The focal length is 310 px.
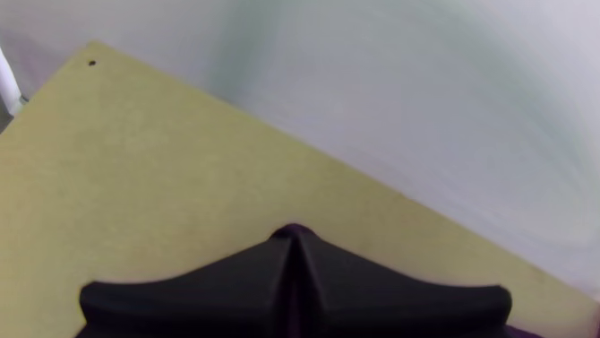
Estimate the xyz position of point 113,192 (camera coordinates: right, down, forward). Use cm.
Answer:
(-12.7, 1.7, 18.3)

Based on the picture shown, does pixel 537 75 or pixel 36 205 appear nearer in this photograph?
pixel 36 205

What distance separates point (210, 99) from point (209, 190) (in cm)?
8.4

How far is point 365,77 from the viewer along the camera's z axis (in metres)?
0.288

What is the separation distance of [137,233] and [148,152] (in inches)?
2.41

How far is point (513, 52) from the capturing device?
21.5 cm

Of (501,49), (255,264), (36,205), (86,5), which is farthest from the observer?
(86,5)

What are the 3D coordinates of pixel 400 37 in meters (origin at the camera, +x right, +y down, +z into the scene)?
(0.089, -0.115, 0.244)

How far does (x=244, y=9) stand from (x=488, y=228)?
0.443 meters

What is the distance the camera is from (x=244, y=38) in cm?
28.6

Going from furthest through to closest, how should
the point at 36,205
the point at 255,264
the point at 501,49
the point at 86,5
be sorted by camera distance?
the point at 86,5 → the point at 501,49 → the point at 36,205 → the point at 255,264

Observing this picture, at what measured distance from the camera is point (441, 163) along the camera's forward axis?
13.45 inches

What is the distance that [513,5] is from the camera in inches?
7.22

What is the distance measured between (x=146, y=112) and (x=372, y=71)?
20.6 cm

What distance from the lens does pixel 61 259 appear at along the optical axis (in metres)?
0.147

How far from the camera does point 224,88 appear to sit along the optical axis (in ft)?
1.130

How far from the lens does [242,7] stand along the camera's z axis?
258 mm

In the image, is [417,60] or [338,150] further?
[338,150]

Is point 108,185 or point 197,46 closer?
point 108,185

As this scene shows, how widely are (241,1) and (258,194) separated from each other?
177 mm

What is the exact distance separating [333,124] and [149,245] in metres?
0.236

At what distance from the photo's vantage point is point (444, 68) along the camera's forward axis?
0.833ft

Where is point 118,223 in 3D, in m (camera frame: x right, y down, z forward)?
(-0.118, 0.037, 0.175)
